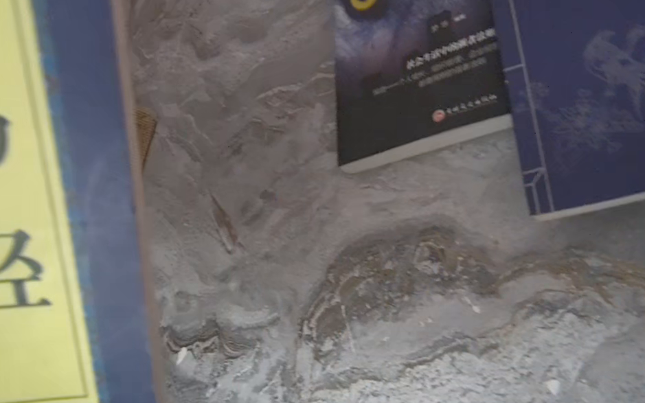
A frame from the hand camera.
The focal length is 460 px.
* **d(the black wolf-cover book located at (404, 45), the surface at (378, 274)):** 5.0 in
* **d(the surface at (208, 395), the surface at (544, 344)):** 8.5 in
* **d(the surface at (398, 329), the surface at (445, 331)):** 1.0 in
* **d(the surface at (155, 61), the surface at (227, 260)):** 8.7 in
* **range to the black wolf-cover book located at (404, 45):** 11.2 in
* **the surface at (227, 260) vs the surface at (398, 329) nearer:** the surface at (398, 329)
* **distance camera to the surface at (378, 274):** 10.3 in
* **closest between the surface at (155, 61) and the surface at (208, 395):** the surface at (208, 395)
